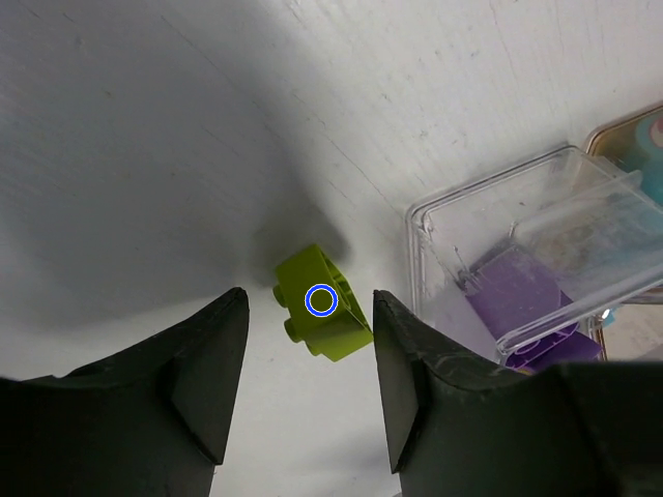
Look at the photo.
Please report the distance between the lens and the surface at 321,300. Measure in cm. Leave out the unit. 13.9
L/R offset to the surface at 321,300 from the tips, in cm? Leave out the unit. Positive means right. +0.5
